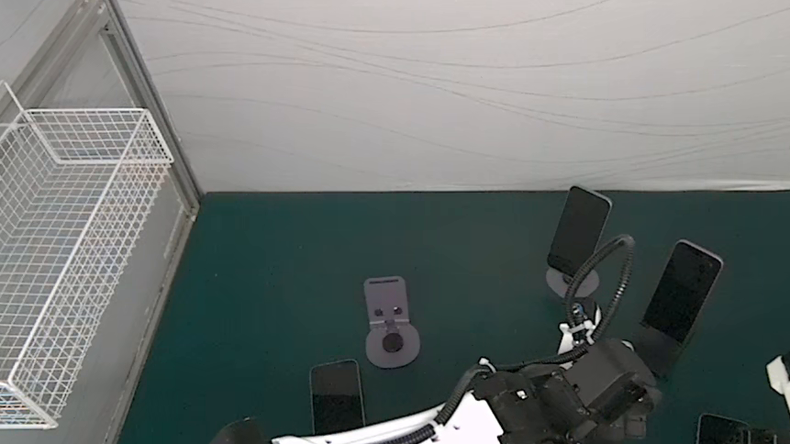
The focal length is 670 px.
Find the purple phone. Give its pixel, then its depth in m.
(677, 306), 0.980 m
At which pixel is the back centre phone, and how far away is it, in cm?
(583, 218), 101.3 cm
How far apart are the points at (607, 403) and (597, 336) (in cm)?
5.9
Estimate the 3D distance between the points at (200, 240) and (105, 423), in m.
0.352
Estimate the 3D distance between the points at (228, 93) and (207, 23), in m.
0.125
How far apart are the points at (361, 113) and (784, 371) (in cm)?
77.7
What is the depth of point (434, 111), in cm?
112.3
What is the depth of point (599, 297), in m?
1.101
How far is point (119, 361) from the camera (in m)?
1.044
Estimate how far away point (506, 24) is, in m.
1.002
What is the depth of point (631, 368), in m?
0.608
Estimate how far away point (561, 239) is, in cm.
104.7
